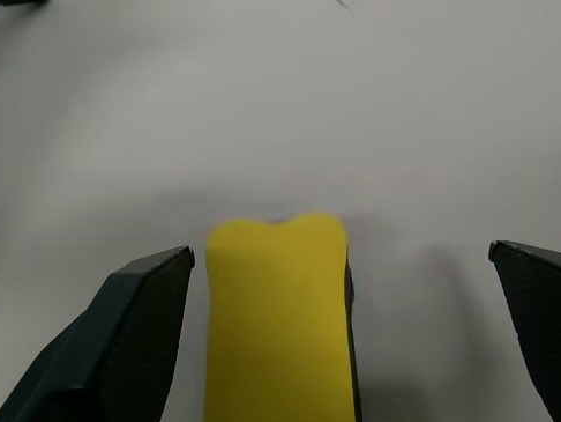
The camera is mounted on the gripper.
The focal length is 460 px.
What's the depth to the point at x=357, y=364?
11.0 centimetres

If you measured from the camera, would the point at x=27, y=5 or the eraser at x=274, y=349 be closer?
the eraser at x=274, y=349

In this photo, does the point at x=230, y=300 lie less than 7 centimetres from the point the shot was taken from?
no

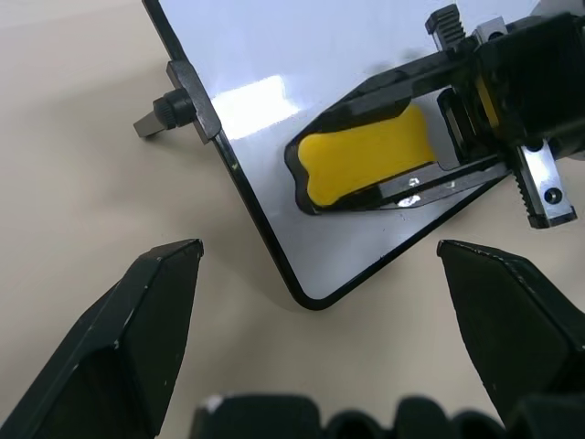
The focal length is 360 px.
What's the depth to the eraser at x=367, y=169?
13.9 centimetres

If you measured from the camera, would the point at x=367, y=213 or the point at x=532, y=134 be closer?
the point at x=532, y=134

In this photo, does the point at x=536, y=77 lie less than 28 centimetres from the point the shot was taken from?
yes

